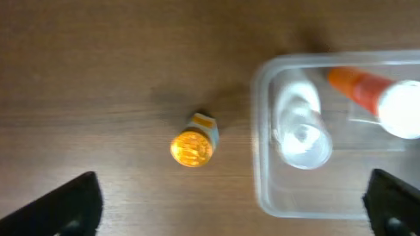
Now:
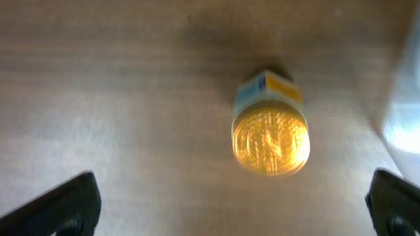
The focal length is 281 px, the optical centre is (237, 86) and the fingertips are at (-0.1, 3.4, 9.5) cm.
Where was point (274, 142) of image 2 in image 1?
[192, 148]
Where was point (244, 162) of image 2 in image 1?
[179, 160]
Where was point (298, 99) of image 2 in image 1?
[210, 126]
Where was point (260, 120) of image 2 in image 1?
[184, 137]
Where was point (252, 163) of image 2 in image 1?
[183, 160]
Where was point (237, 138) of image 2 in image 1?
[174, 148]
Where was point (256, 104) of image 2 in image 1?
[183, 130]
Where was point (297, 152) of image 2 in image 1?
[205, 152]
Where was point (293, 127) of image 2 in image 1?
[201, 140]
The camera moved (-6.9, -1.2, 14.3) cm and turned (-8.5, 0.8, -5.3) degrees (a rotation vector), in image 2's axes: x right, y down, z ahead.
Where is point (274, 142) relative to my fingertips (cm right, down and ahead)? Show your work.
In image 1: (192, 148)
Lens distortion: small
Without the rotation = (192, 148) rotated by (8.5, -0.8, 5.3) degrees = (185, 101)
Parallax in x = 185 - 274 = -89 px
Pixels from centre = 185 - 237 = -52 px
Depth = (focal length * move right - pixels from centre * move ahead) / parallax = (281 * (-6.9) - (-52) * 14.3) / (-89) = (-1938.9 - (-743.6)) / (-89) = -1195.3 / (-89) = 13.4 cm
Right of the camera = (x - centre x) * depth / focal length = (274 - 237) * 13.4 / 281 = 1.8 cm
Down from the camera = (y - centre y) * depth / focal length = (142 - 86) * 13.4 / 281 = 2.7 cm
From the fingertips = (right, down, depth) - fingertips = (1.8, 2.7, 13.4) - (-0.1, 3.4, 9.5) = (1.9, -0.7, 3.9) cm
Is that point where the fingertips would close? no
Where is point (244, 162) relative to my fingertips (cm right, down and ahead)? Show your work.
In image 1: (179, 160)
Lens distortion: small
Without the rotation = (179, 160) rotated by (8.5, -0.8, 5.3) degrees = (172, 111)
Parallax in x = 172 - 244 = -72 px
Pixels from centre = 172 - 237 = -65 px
Depth = (focal length * move right - pixels from centre * move ahead) / parallax = (281 * (-6.9) - (-65) * 14.3) / (-72) = (-1938.9 - (-929.5)) / (-72) = -1009.4 / (-72) = 14.0 cm
Right of the camera = (x - centre x) * depth / focal length = (244 - 237) * 14.0 / 281 = 0.3 cm
Down from the camera = (y - centre y) * depth / focal length = (162 - 86) * 14.0 / 281 = 3.8 cm
From the fingertips = (right, down, depth) - fingertips = (0.3, 3.8, 14.0) - (-0.1, 3.4, 9.5) = (0.4, 0.4, 4.5) cm
Is that point where the fingertips would close? no
